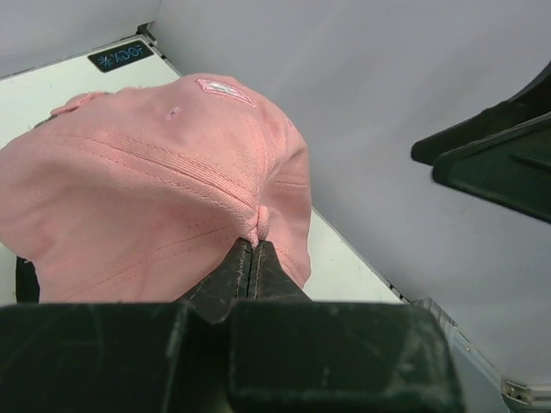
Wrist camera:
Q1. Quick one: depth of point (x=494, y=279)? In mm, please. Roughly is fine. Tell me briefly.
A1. Roughly 584 mm from the viewpoint.

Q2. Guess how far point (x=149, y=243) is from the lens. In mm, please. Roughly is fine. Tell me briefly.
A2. About 152 mm.

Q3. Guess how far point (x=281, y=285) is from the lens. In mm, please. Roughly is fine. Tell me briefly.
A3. About 93 mm from the camera.

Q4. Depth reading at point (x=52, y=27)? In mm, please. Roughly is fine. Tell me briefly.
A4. Looks like 449 mm.

